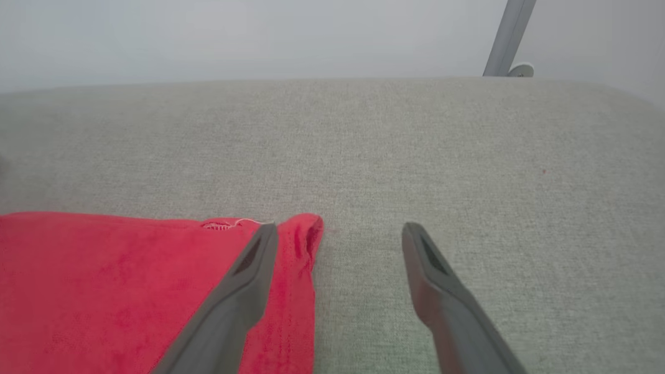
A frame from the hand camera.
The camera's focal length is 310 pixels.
depth at point (111,283):
18 cm
point (302,38) vs point (38,233) nearer:
point (38,233)
shallower of point (465,91) and point (333,58):
point (465,91)
farther from camera (point (321,92) vs point (491,181)):
point (321,92)
